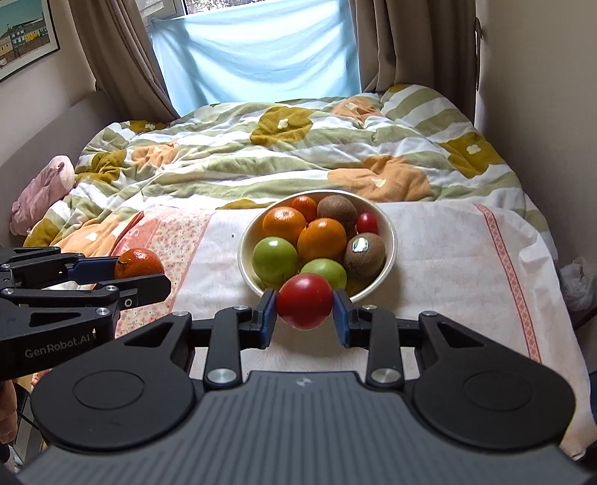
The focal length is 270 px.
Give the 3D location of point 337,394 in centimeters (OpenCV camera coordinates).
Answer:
(0.7, 3.5, 5.2)

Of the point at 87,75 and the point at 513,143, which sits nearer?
the point at 513,143

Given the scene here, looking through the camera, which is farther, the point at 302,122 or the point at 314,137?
the point at 302,122

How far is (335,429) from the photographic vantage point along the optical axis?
41mm

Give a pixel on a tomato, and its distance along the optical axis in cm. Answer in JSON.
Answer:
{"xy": [304, 300], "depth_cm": 13.1}

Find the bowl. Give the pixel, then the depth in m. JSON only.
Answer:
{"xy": [390, 239], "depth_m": 0.334}

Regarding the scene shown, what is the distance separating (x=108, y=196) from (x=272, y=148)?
27.81 inches

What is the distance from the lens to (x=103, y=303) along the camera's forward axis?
109 mm

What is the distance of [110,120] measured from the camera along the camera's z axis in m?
1.306

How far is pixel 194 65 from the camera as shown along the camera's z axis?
136.0 centimetres

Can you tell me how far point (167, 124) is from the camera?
145.6 cm

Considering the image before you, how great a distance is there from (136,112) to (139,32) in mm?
513

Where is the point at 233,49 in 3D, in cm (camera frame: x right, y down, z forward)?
(-38.9, -101.2, 130.0)

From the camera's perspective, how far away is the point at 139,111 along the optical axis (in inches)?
54.58

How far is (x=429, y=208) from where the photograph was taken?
15.90 inches

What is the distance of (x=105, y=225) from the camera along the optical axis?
2.703 feet

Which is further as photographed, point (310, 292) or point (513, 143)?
point (513, 143)

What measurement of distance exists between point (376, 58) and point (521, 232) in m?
1.098

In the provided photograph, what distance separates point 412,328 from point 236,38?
1651 millimetres
